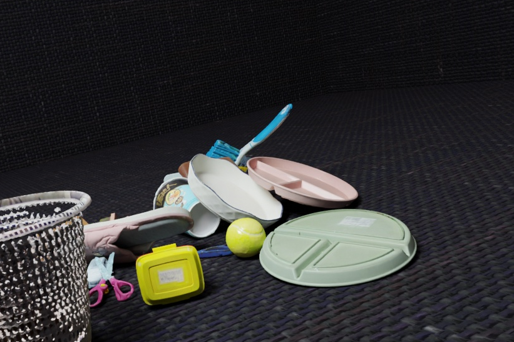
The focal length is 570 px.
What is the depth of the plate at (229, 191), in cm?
109.7
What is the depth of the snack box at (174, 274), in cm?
83.8
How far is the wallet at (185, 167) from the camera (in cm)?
124.5
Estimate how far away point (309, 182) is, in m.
1.144
